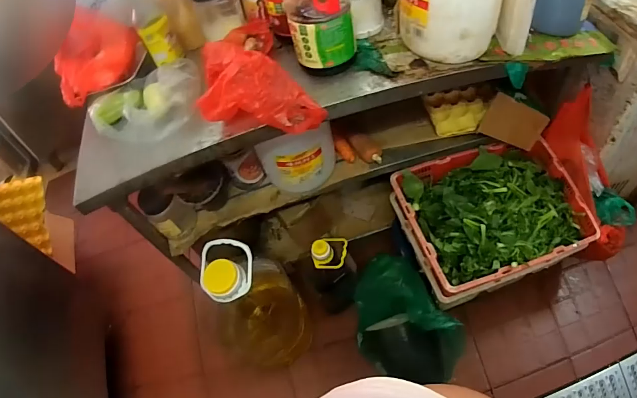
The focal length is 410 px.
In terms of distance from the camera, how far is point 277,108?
65.7 centimetres

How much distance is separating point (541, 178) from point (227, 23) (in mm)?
884

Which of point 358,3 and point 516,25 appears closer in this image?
point 516,25

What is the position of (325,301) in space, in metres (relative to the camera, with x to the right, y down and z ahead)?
(0.019, 0.316, 1.242)

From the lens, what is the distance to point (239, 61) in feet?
2.10

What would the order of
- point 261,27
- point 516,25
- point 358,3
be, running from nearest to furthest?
point 516,25
point 358,3
point 261,27

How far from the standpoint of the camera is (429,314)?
1.00 meters

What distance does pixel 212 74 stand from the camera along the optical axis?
73.6 cm

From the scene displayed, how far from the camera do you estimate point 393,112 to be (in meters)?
1.06

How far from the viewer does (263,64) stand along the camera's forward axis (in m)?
0.65

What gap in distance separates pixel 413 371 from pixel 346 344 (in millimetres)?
237

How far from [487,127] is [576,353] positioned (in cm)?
81.0

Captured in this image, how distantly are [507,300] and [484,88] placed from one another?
69.7 cm

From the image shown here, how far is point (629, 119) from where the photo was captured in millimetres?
834

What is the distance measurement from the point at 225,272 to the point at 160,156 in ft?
1.07

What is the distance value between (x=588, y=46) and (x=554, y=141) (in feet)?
1.13

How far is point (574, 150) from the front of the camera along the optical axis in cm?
92.9

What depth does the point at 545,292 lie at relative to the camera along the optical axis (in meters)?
1.24

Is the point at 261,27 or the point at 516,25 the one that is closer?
the point at 516,25

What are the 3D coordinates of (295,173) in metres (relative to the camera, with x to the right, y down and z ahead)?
(-0.053, -0.059, 0.942)

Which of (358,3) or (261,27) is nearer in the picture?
(358,3)

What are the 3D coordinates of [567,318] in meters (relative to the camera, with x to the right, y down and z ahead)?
(0.852, 0.392, 1.172)

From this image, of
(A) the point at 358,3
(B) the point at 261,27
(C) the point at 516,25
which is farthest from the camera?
(B) the point at 261,27
